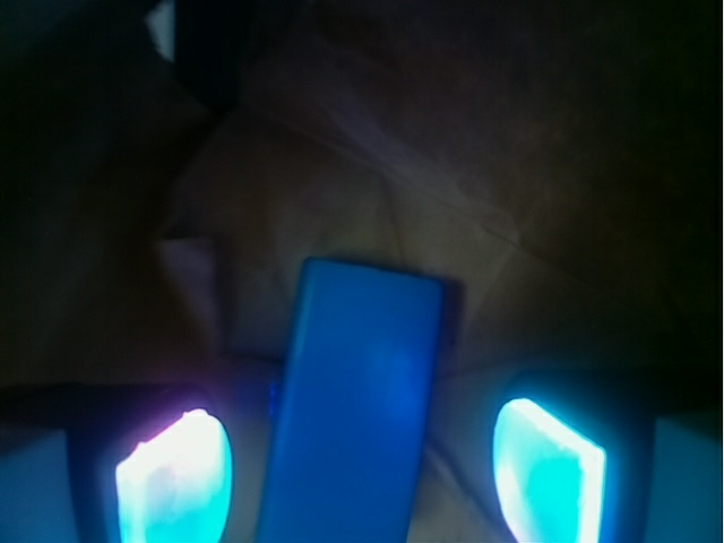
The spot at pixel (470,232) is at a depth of 92 millimetres.
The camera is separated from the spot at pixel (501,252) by 90 millimetres.
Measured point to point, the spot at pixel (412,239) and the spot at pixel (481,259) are 17 millimetres apart.
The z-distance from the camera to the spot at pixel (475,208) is 92 millimetres.
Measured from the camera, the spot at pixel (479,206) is 92 millimetres away.
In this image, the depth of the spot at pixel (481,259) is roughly 91 millimetres.
